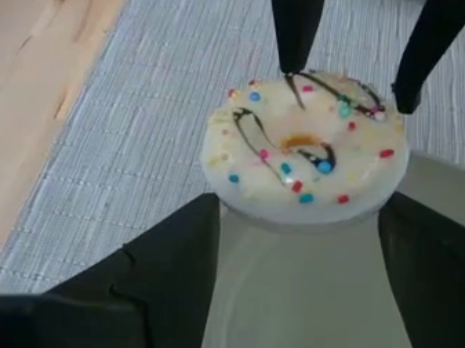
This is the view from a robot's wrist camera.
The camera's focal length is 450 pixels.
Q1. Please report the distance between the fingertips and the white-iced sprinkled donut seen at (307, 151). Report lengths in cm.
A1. Around 2.0 centimetres, I'd say.

